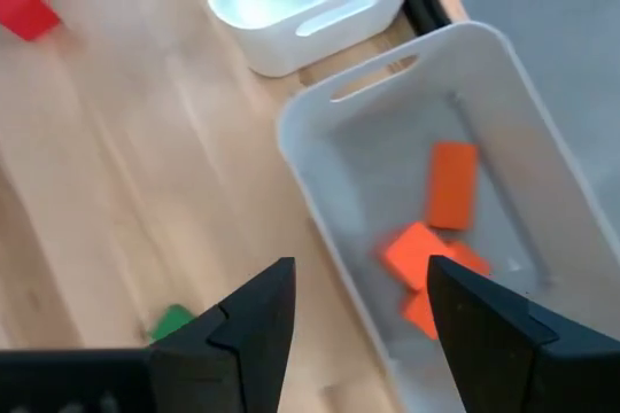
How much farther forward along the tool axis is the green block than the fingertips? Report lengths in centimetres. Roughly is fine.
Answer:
12
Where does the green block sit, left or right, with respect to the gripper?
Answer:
left
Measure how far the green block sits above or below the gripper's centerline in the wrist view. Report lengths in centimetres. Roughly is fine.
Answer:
down by 11
